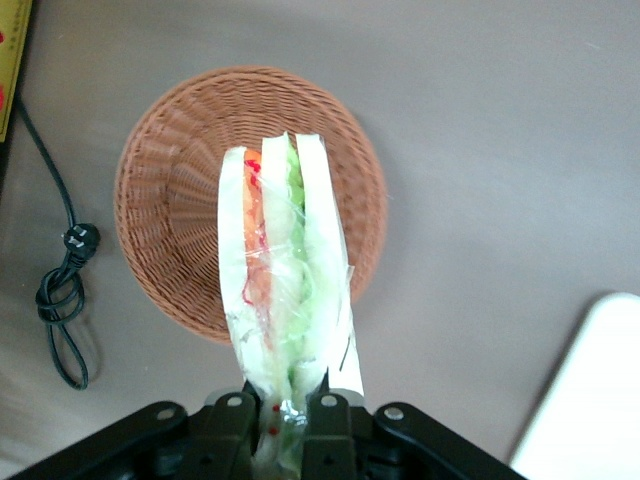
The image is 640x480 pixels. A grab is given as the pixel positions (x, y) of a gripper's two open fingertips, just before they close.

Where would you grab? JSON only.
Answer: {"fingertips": [[40, 269], [98, 297]]}

